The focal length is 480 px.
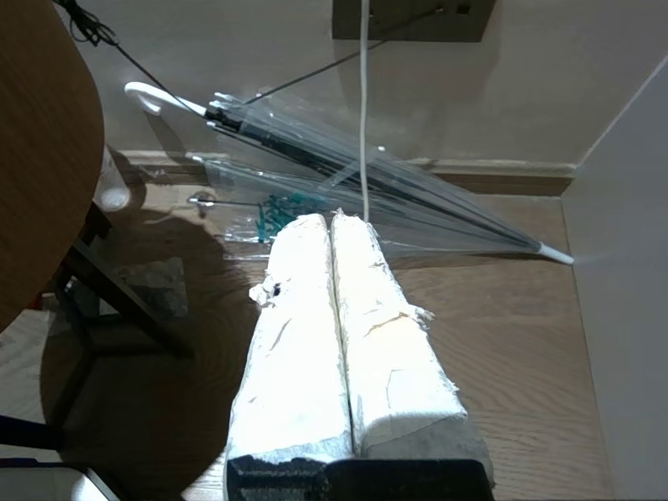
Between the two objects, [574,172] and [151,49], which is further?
[574,172]

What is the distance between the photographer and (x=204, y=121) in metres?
0.698

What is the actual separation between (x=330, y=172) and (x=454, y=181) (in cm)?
25.9

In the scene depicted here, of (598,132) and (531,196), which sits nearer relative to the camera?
(598,132)

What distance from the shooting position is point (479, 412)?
2.396 ft

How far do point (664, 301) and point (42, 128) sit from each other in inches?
26.09

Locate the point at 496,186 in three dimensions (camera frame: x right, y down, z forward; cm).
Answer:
(27.6, -10.9, 85.6)

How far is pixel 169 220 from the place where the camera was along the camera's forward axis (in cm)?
82.4

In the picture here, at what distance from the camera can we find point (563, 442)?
718 millimetres

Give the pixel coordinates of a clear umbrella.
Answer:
(345, 159)

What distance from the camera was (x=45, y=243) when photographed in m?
0.296

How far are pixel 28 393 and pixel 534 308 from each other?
805 millimetres

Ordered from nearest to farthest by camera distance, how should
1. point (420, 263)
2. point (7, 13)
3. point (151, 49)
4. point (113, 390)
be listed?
1. point (7, 13)
2. point (151, 49)
3. point (113, 390)
4. point (420, 263)

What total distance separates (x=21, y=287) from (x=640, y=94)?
732 millimetres

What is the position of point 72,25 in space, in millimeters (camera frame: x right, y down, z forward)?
(-292, -252, 510)

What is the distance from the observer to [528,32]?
57.5 cm

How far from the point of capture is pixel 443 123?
2.391 feet

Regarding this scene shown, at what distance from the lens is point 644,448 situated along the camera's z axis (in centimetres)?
62.8
